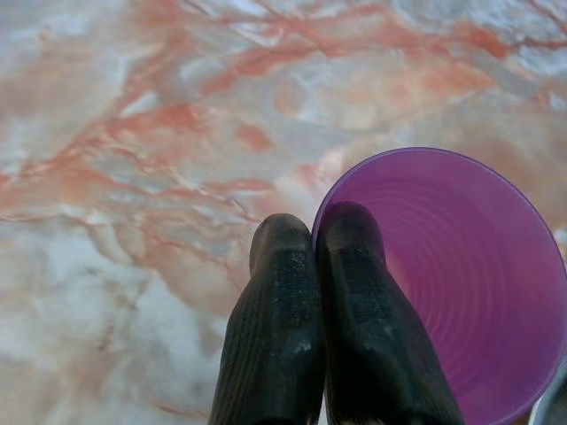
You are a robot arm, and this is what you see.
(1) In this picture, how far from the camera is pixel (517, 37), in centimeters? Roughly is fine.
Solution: around 36 centimeters
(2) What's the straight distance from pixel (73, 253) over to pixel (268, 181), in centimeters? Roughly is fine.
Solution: around 12 centimeters
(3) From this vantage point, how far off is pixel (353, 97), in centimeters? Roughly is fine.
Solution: around 29 centimeters
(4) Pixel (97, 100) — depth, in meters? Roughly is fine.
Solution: around 0.25 meters
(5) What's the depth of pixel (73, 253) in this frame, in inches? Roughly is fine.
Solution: around 8 inches
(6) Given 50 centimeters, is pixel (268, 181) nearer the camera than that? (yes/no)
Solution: yes
